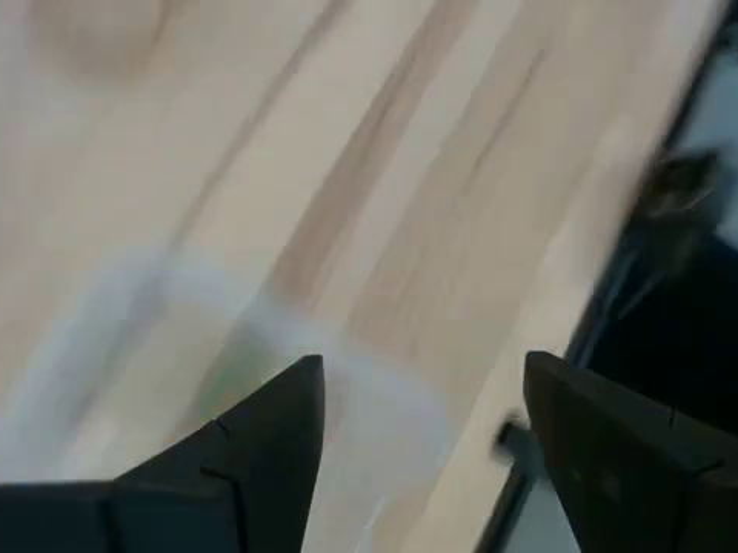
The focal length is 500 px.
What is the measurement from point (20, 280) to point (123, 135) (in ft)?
0.247

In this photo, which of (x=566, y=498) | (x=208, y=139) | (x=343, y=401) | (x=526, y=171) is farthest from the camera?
(x=526, y=171)

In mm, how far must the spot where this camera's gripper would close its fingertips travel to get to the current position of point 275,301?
149

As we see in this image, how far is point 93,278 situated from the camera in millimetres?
218

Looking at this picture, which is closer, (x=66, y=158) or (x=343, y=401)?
(x=66, y=158)

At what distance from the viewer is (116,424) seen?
0.720 ft

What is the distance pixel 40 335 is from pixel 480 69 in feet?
0.869

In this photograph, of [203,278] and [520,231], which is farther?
[520,231]

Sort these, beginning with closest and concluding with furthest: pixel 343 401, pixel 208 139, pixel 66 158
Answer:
pixel 66 158, pixel 208 139, pixel 343 401

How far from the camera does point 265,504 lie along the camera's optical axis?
6.7 cm

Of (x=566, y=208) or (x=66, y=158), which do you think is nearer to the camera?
(x=66, y=158)

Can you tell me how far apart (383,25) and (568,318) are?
205mm

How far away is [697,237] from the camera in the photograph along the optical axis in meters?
0.309

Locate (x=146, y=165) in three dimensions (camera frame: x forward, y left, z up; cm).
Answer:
(22.7, 10.1, 5.0)

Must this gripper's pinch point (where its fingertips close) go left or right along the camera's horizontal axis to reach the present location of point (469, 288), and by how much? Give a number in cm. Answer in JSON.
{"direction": "right", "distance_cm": 4.6}

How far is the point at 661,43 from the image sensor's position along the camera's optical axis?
1.143 feet

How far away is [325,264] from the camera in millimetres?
256

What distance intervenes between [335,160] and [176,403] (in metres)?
0.142

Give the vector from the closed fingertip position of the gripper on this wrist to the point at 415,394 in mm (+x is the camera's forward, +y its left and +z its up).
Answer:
(163, -14, -44)

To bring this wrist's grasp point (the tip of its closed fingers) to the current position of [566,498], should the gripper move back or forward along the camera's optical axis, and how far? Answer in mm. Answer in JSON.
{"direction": "back", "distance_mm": 21}

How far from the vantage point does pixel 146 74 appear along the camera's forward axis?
8.97 inches

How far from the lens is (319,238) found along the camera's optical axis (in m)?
0.255

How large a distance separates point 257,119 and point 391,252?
0.096 m

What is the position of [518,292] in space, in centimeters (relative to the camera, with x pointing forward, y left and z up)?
(29.8, -9.0, -1.0)

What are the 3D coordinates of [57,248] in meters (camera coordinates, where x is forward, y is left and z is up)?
(0.213, 0.133, 0.012)

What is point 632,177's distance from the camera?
33.4 cm

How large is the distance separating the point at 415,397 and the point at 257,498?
215mm
